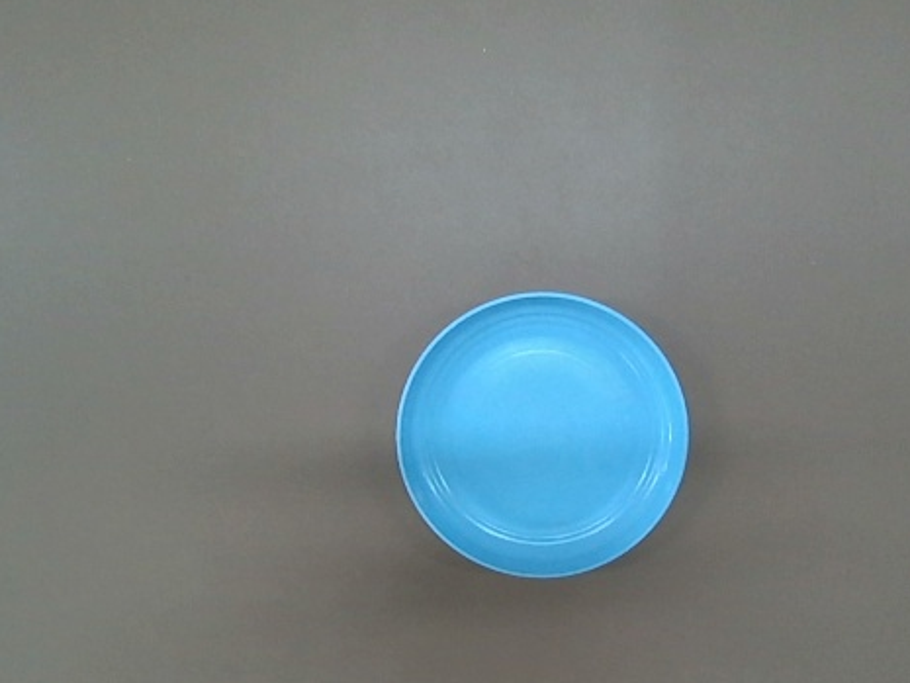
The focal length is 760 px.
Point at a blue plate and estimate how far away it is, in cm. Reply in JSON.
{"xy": [543, 417], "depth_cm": 52.9}
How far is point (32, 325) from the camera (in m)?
0.53
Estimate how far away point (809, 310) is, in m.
0.52
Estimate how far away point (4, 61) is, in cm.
49.6
